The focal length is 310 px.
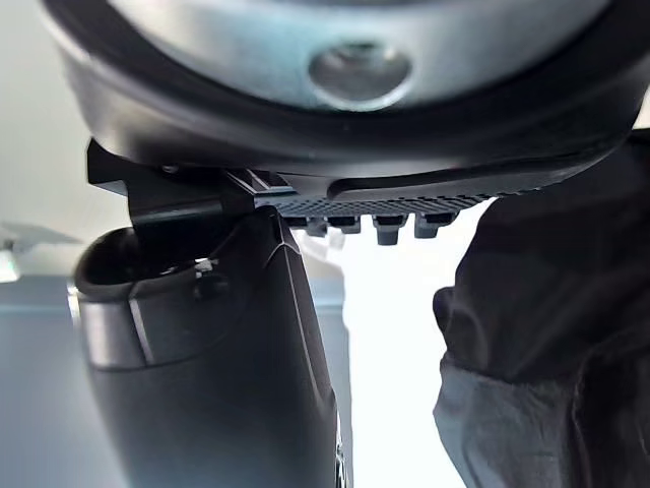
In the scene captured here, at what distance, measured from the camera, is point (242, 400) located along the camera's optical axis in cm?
6.0

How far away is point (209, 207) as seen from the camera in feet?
0.211

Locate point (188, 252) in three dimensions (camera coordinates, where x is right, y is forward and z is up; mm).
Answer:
(-31, 66, -1)

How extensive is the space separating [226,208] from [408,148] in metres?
0.039

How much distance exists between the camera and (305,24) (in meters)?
0.040

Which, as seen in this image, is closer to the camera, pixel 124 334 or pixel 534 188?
pixel 124 334

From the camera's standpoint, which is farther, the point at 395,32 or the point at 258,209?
the point at 258,209

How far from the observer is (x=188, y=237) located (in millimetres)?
66

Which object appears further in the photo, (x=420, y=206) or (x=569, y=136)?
(x=420, y=206)

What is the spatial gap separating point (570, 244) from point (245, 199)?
141 mm

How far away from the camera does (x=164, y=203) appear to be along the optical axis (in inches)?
2.54

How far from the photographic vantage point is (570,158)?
0.201 ft

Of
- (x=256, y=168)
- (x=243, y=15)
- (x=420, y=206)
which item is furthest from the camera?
(x=420, y=206)

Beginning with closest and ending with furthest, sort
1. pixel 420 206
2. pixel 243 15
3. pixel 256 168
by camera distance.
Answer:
1. pixel 243 15
2. pixel 256 168
3. pixel 420 206

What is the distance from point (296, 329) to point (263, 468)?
2.9 cm

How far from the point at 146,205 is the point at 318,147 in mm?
39

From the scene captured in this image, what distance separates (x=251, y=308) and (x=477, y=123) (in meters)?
0.054

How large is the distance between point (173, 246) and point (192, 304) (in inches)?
0.76

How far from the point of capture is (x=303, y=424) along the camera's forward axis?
72 millimetres

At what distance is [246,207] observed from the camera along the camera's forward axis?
70 mm

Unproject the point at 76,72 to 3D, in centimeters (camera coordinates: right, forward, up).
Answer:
(-3.9, 4.7, 2.7)

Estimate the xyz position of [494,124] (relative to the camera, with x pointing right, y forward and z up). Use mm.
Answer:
(28, 53, 21)

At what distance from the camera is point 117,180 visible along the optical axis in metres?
0.068
